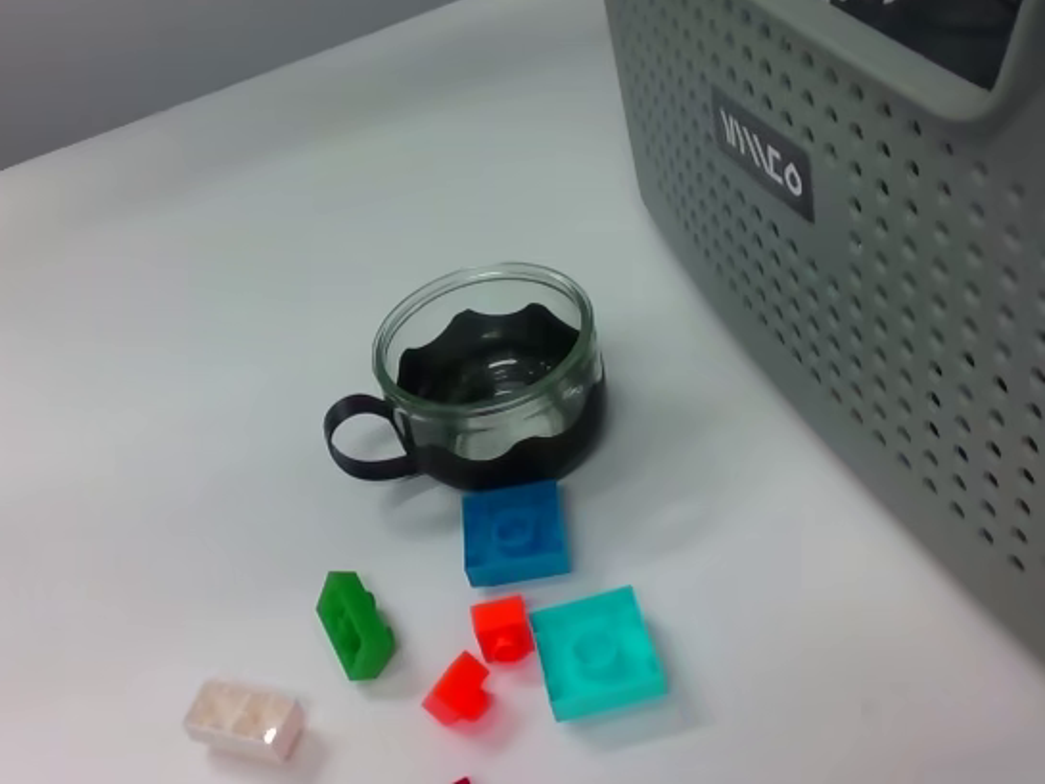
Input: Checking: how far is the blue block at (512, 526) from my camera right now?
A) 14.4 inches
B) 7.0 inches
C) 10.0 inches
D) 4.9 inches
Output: A) 14.4 inches
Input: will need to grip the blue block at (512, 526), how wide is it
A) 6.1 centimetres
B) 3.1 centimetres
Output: B) 3.1 centimetres
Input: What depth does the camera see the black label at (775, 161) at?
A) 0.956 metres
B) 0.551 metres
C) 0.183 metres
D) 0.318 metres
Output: D) 0.318 metres
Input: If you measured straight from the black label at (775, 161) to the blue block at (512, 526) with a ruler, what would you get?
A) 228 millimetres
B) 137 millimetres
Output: B) 137 millimetres
